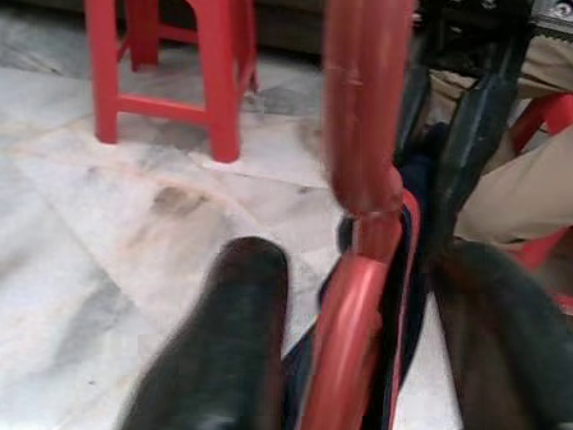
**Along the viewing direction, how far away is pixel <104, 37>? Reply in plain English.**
Pixel <104, 37> sits about 41.1 inches away.

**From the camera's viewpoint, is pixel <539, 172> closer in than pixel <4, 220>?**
yes

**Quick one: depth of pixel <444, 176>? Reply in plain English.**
Estimated at 6.4 inches.

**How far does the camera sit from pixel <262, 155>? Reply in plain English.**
That's 50.4 inches.

